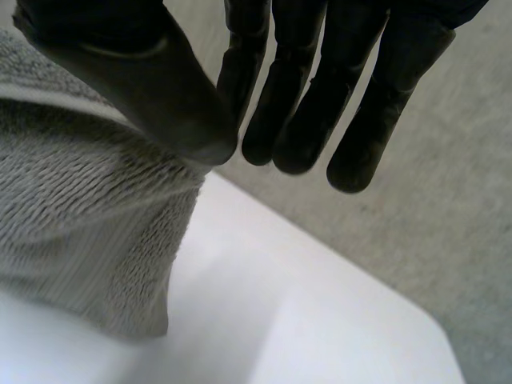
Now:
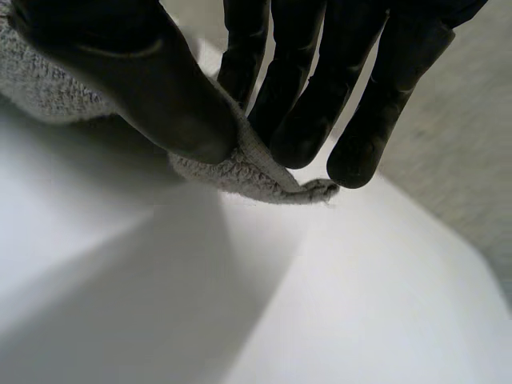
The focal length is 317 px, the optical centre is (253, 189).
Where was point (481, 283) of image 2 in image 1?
[438, 371]
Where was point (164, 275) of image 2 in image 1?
out of view
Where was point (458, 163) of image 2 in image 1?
[404, 234]
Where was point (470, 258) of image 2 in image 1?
[426, 334]
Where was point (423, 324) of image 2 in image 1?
out of view
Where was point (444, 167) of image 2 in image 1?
[391, 239]
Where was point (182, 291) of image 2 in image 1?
out of view
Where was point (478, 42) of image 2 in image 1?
[401, 122]
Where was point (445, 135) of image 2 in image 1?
[387, 208]
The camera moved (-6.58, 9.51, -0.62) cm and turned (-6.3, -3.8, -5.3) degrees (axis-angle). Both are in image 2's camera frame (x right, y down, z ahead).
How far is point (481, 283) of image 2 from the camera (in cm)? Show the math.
Match in image 1: (438, 371)
Lens distortion: small
Without the rotation = (438, 371) rotated by (6.3, 3.8, 5.3) degrees = (439, 350)
Disparity in y = 350 - 283 = 67 px
Pixels from centre = 350 - 189 = 161 px
Depth = (focal length · move down - pixels from centre · move ahead) / disparity = (317 · 9.51 - 161 · (-0.62)) / 67 = (3014.67 - (-99.82)) / 67 = 3114.49 / 67 = 46.5 cm
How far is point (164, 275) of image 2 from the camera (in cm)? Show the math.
Match in image 1: out of view, so can't triangulate
Depth by eye ≈ 17.2 cm
